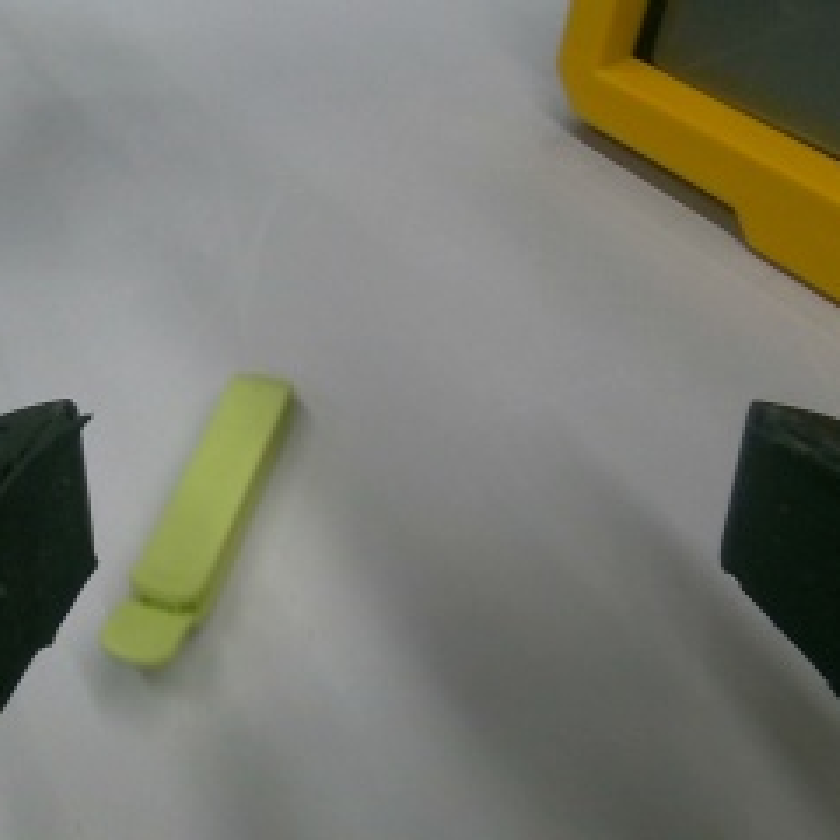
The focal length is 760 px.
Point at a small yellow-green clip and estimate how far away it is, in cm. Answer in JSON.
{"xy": [180, 575], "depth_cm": 13.2}
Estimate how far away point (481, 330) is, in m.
0.185
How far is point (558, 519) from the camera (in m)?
0.152
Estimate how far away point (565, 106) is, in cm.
25.0
